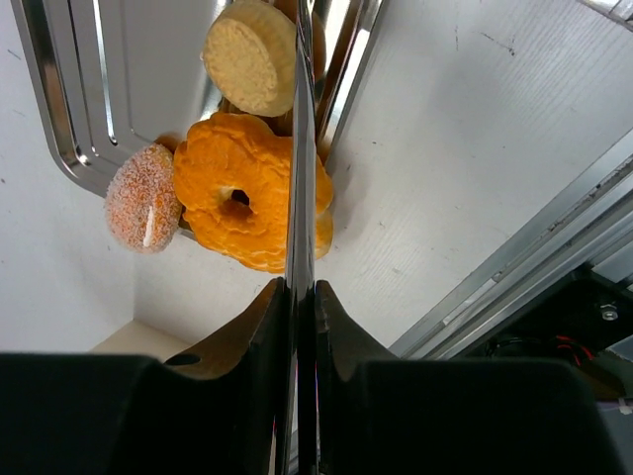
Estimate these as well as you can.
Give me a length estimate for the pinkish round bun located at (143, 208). 9.0 centimetres.
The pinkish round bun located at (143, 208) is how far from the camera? 32.7 centimetres.
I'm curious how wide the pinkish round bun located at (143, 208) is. 6.3 centimetres.
